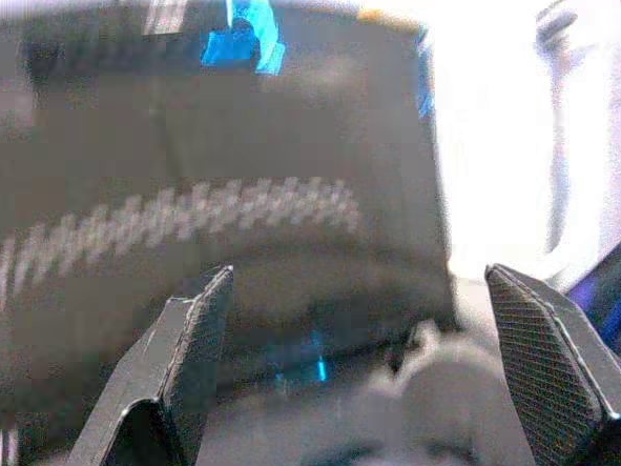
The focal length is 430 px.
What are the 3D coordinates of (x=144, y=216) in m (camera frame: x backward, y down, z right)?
(-0.274, -0.011, -0.107)

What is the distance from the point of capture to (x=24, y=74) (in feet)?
0.789

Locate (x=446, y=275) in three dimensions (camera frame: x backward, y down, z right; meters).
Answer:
(-0.371, 0.036, 0.116)

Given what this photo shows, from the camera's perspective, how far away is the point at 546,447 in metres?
0.081

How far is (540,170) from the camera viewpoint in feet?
1.800

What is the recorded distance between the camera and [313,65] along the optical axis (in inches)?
11.97

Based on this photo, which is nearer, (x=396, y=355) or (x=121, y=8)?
(x=121, y=8)

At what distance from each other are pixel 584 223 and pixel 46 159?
0.621 metres

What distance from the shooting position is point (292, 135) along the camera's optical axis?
30.3cm

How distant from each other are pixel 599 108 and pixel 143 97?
566mm

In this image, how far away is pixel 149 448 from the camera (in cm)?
7.1

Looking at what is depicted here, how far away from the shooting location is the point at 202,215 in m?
0.286

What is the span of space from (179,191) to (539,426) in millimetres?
243

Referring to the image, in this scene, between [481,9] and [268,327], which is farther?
[481,9]

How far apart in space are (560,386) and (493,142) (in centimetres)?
48.8

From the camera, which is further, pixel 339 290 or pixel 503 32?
pixel 503 32

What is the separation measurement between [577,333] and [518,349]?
0.062 ft

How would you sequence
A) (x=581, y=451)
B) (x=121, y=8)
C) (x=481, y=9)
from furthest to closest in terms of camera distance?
(x=481, y=9)
(x=121, y=8)
(x=581, y=451)

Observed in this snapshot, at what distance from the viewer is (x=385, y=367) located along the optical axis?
35.8 centimetres

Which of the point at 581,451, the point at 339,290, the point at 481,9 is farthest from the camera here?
the point at 481,9

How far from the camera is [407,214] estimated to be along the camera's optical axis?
350 mm

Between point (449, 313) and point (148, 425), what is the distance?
341 millimetres

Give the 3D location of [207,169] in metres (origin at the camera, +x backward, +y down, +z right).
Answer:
(-0.284, -0.042, -0.069)
